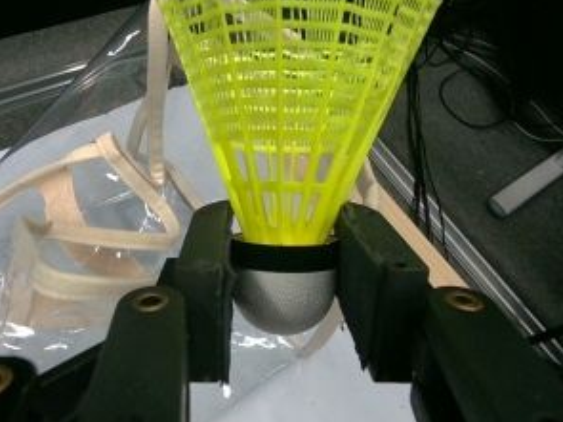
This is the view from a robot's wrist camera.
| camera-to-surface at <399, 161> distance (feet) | 4.4 |
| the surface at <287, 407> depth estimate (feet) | 1.0 |
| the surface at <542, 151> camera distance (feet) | 5.0 |
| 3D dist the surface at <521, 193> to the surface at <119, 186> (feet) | 4.6 |
